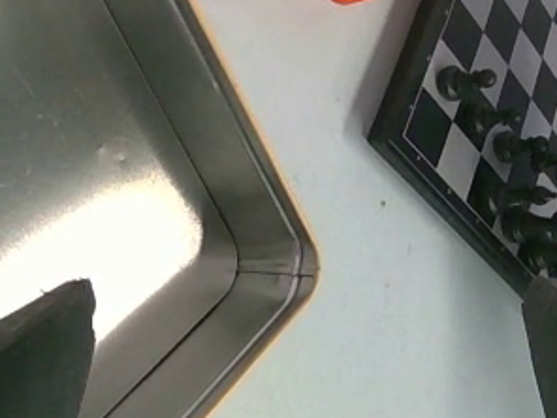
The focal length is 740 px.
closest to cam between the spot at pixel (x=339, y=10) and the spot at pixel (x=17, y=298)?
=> the spot at pixel (x=17, y=298)
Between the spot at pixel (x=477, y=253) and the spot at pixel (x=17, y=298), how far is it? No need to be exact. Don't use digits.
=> thirty-one centimetres
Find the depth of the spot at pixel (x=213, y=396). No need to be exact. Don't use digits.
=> twenty-seven centimetres
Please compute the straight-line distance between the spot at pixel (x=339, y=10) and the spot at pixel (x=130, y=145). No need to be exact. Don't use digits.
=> sixteen centimetres
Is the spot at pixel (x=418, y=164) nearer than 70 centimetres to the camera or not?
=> yes
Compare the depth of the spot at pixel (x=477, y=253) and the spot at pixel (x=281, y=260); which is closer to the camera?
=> the spot at pixel (x=281, y=260)
